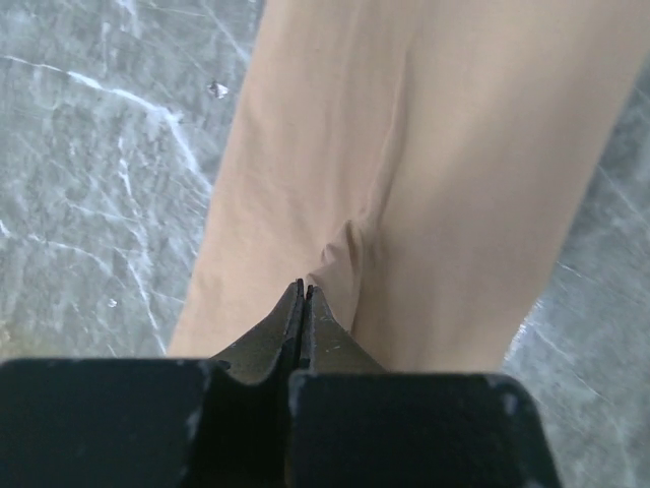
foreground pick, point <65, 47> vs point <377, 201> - Point <377, 201>
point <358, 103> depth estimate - 234 mm
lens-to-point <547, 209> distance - 210 mm
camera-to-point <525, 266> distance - 216 mm
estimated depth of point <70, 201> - 302 mm
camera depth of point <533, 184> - 211 mm
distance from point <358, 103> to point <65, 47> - 226 mm
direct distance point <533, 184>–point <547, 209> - 15 mm
